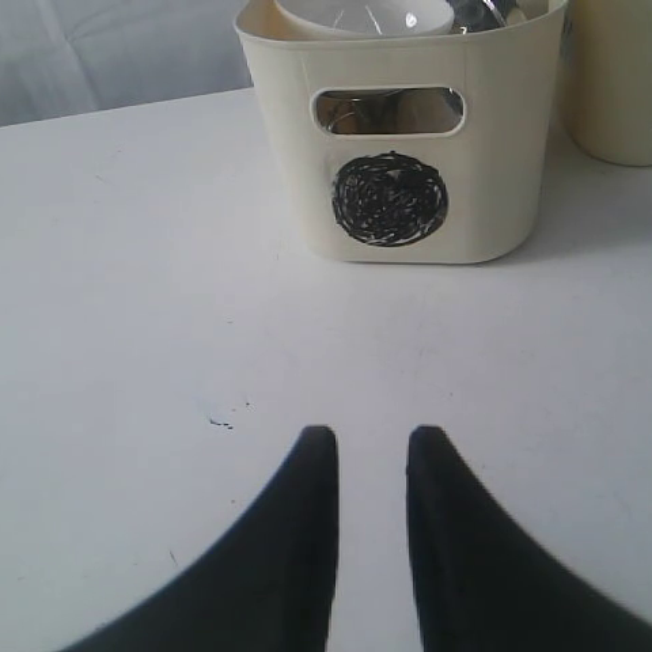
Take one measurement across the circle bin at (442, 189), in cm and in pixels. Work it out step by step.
Actual size ≈ 15.6 cm
Edges: (268, 131), (546, 131)
Size in the image = 546 − 268 = 278 px
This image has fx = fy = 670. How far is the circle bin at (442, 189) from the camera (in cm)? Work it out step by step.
Depth = focal length × actual size / size in the image = 670 × 15.6 / 278 = 37.6 cm
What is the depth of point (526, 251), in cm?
42.9
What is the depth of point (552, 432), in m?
0.31
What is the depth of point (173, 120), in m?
0.66
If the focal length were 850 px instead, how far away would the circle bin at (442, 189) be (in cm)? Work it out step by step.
Depth = focal length × actual size / size in the image = 850 × 15.6 / 278 = 47.7 cm
